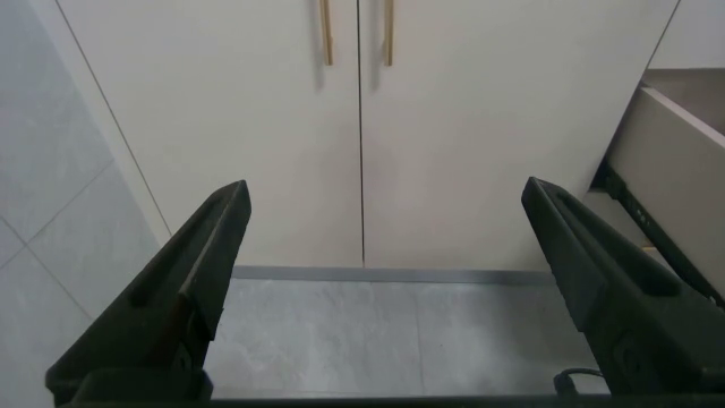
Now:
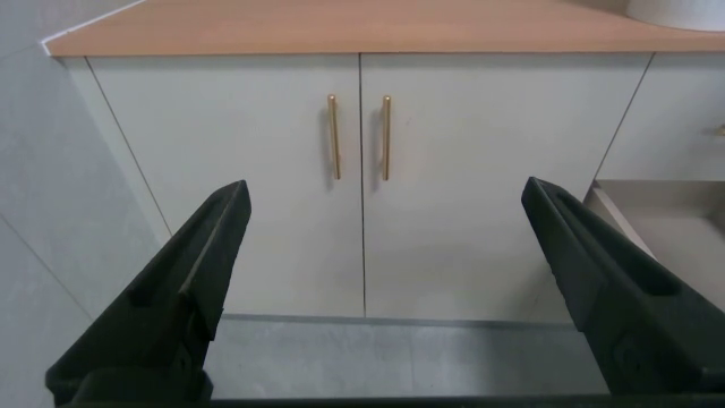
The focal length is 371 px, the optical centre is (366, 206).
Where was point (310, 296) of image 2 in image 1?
[301, 240]
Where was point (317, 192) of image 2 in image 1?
[306, 92]
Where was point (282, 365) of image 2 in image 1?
[269, 324]
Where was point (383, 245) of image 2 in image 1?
[385, 169]
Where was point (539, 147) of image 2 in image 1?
[579, 23]
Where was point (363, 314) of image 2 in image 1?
[361, 265]
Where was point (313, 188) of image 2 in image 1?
[300, 87]
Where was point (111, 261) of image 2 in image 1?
[53, 171]
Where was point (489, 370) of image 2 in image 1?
[507, 329]
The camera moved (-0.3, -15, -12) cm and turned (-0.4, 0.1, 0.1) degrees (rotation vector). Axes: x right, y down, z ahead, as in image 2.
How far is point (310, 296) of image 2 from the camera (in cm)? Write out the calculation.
Match in image 1: (301, 240)
Lens distortion: small
Without the rotation = (301, 240) rotated by (0.4, -0.1, -0.1) degrees = (300, 238)
Disparity in y = 238 - 296 = -58 px
Pixels from centre = 238 - 206 = 32 px
Depth = (focal length * move down - pixels from centre * move ahead) / disparity = (371 * (-15) - 32 * (-12)) / (-58) = (-5565 - (-384)) / (-58) = -5181 / (-58) = 89.3 cm
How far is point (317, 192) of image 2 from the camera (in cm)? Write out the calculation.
Match in image 1: (306, 92)
Lens distortion: small
Without the rotation = (306, 92) rotated by (0.4, -0.1, -0.1) degrees = (305, 89)
Disparity in y = 89 - 192 = -103 px
Pixels from centre = 89 - 206 = -117 px
Depth = (focal length * move down - pixels from centre * move ahead) / disparity = (371 * (-15) - (-117) * (-12)) / (-103) = (-5565 - 1404) / (-103) = -6969 / (-103) = 67.7 cm
